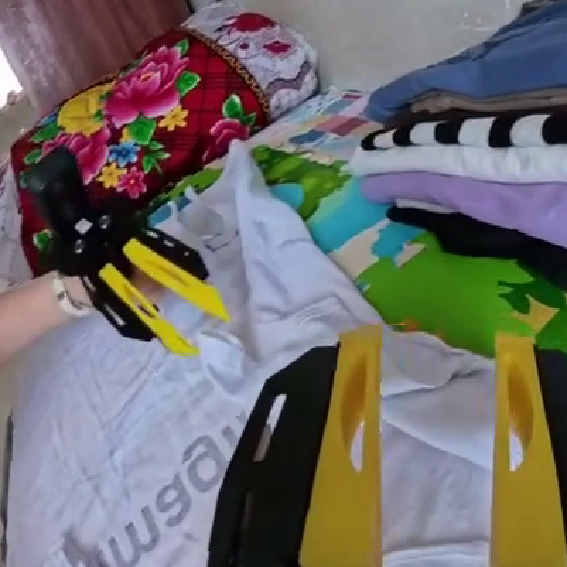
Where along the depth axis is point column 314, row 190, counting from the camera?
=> 54.2 cm.
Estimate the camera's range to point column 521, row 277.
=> 27.5 cm.
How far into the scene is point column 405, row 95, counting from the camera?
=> 35.6 cm.
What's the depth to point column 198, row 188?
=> 75.1 cm.
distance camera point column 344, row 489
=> 6.7 cm.
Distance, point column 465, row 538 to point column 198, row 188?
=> 70.8 cm.
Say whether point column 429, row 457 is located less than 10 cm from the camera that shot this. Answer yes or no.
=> No.
